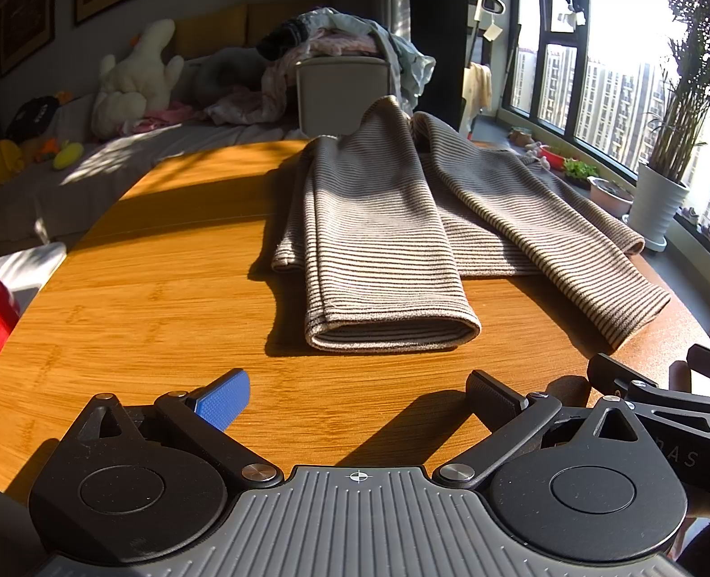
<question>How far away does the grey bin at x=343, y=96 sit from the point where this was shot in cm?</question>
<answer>76.1</answer>
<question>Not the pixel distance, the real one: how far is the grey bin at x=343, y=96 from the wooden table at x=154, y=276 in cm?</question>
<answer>73.2</answer>
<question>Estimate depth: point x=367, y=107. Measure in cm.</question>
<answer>77.9</answer>
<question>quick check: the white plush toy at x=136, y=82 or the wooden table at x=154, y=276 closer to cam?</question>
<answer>wooden table</answer>
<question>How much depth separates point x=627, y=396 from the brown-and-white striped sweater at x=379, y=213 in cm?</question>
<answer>16.3</answer>
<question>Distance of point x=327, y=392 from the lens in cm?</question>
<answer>15.3</answer>
